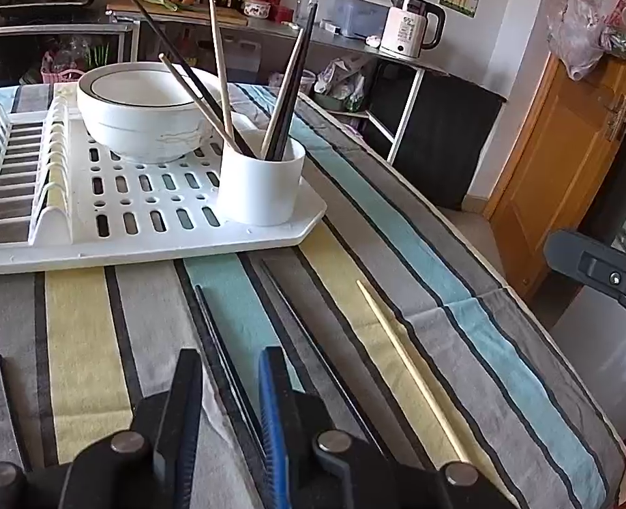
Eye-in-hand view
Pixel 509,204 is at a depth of 80.8 inches.
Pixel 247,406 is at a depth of 8.9 inches.
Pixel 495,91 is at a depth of 77.0 inches.
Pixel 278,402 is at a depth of 3.8 inches.
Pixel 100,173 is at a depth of 14.0 inches.
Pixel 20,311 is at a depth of 8.6 inches.
